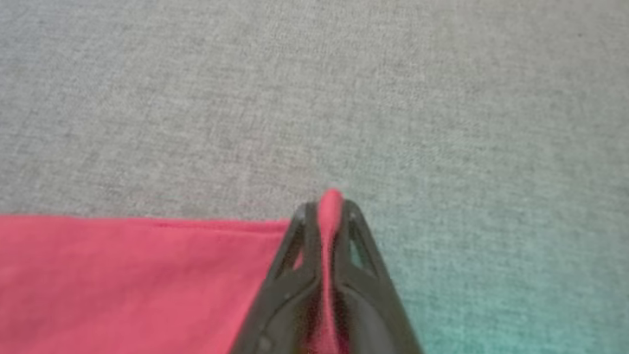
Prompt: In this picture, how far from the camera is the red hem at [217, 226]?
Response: 105 mm

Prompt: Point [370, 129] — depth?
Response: 123 mm

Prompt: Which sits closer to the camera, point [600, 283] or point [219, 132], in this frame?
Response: point [600, 283]

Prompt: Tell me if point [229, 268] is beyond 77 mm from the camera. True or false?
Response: true

